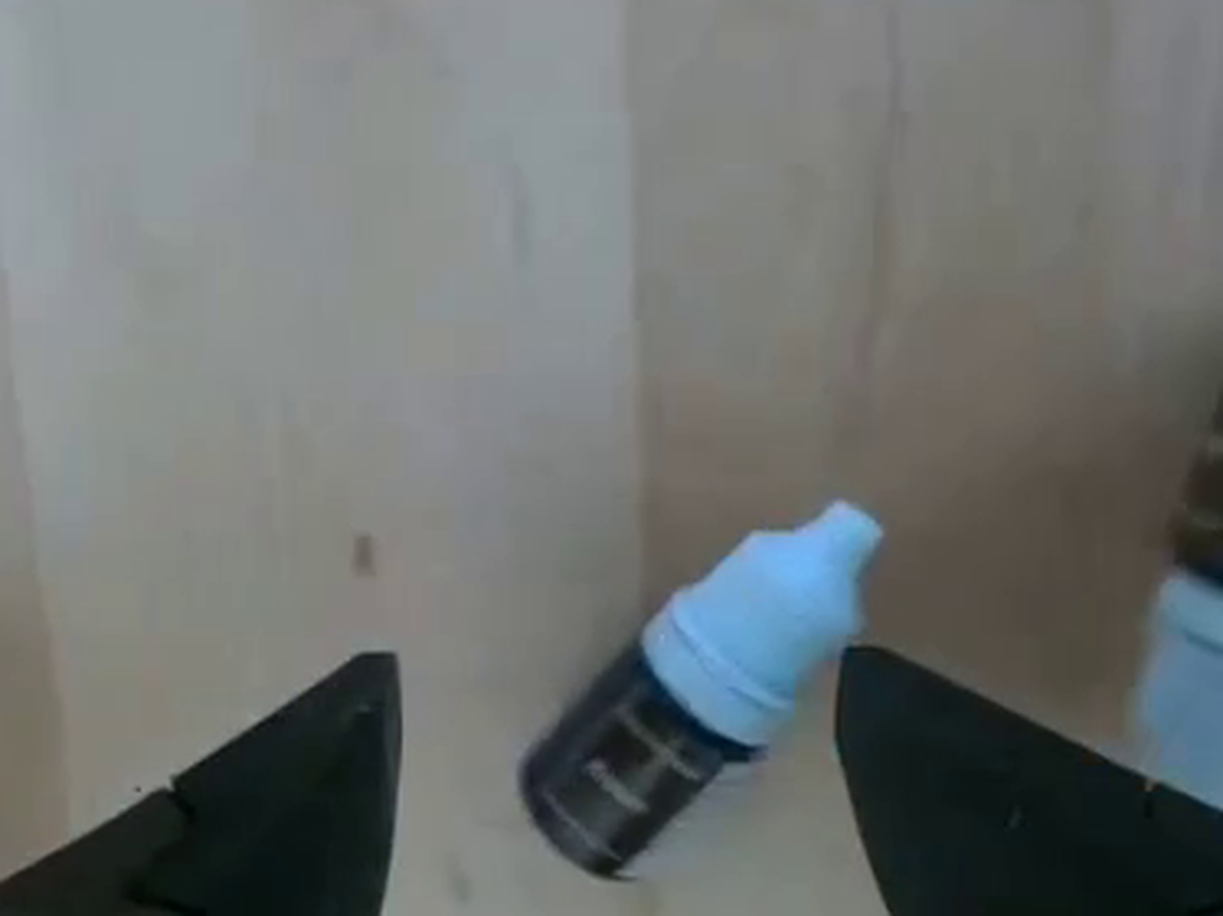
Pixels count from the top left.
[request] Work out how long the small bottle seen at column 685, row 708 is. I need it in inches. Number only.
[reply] 2.0
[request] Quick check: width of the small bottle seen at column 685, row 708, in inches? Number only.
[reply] 0.7
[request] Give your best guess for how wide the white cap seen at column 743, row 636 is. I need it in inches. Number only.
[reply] 0.6
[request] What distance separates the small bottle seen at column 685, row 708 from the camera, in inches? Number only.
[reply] 4.4
